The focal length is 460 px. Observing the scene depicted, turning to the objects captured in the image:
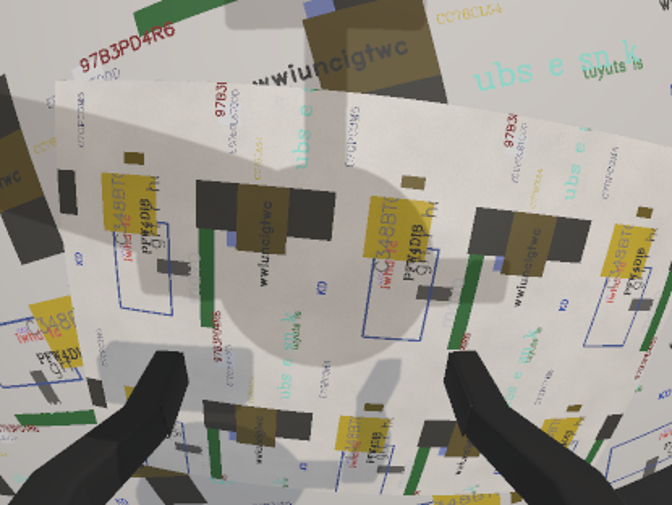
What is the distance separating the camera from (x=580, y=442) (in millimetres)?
229

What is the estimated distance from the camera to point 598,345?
0.665 feet

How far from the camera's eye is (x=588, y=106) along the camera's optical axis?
0.524 feet

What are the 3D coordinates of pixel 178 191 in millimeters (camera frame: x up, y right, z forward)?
(24, -62, 174)

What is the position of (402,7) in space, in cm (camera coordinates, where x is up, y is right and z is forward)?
(8.7, 2.4, 14.8)

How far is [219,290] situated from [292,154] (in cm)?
6.6

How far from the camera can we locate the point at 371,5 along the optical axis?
0.148 m

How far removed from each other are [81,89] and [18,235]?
7.9cm

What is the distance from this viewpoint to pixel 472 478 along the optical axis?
23.7 centimetres

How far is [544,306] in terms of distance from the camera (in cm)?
19.4

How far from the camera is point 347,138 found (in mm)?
166

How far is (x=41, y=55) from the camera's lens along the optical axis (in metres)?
0.152

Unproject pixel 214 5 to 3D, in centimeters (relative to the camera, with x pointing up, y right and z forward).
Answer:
(8.9, -4.4, 14.7)

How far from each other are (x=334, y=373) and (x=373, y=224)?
73mm

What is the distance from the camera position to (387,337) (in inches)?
7.84
